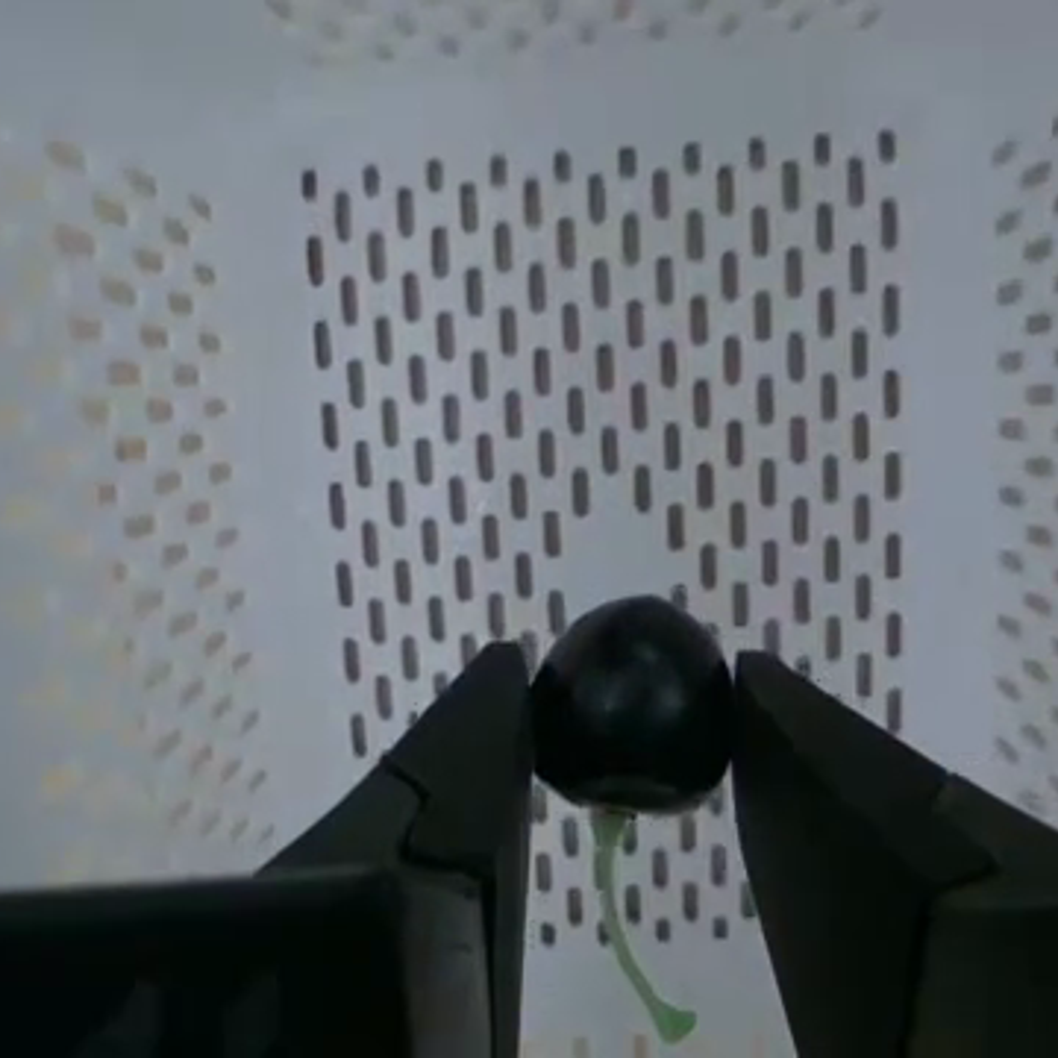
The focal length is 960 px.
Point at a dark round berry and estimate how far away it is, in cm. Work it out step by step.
Pixel: (630, 700)
Edge pixels: (633, 598), (633, 812)
Apparent size = 812 - 598 = 214 px
Real size ≈ 2.3 cm
Distance = focal length * real size / apparent size = 960 * 2.3 / 214 = 10.3 cm
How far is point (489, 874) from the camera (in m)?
0.061
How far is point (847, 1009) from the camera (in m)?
0.073
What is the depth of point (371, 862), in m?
0.062
